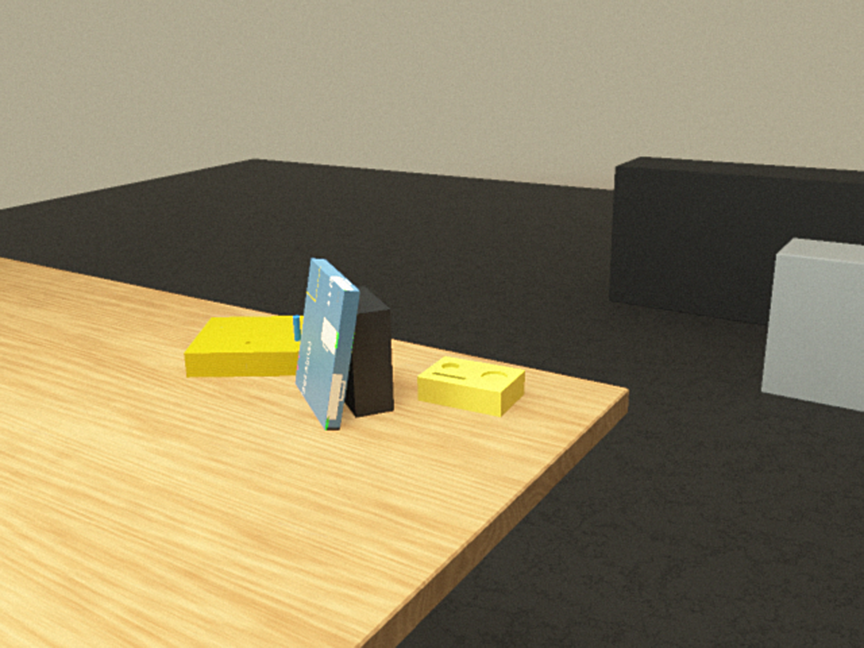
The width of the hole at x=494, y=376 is 27 mm.
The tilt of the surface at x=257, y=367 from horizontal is 90 deg.
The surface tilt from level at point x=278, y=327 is 0 deg.
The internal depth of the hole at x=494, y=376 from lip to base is 4 mm.
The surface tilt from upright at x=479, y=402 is 0 deg.
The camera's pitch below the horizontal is 19 deg.
